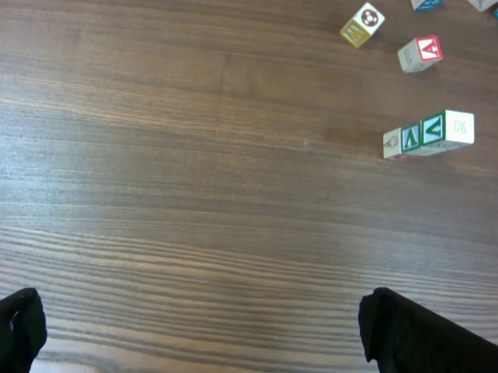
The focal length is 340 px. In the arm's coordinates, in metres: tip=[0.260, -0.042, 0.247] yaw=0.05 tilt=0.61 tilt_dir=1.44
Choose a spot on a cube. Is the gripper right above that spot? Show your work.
Cube: pixel (420, 55)
Going straight down, the gripper lands at: (175, 254)
Error right in the picture ≈ 0.278 m
Error up in the picture ≈ 0.230 m
Picture right, in the arm's axes = (cos(yaw), sin(yaw)) = (cos(0.05), sin(0.05)) = (0.999, 0.050)
Picture up, in the arm's axes = (-sin(yaw), cos(yaw)) = (-0.050, 0.999)
Move = error right × picture right + error up × picture up = 0.278 × (0.999, 0.050) + 0.230 × (-0.050, 0.999) = (0.266, 0.244) m
Goal = tip + move = (0.260, -0.042) + (0.266, 0.244) = (0.526, 0.202) m
Length of the move = √(0.266² + 0.244²) = 0.361 m
Lined up (within 0.02 m)? 0.361 ≥ 0.02, so no
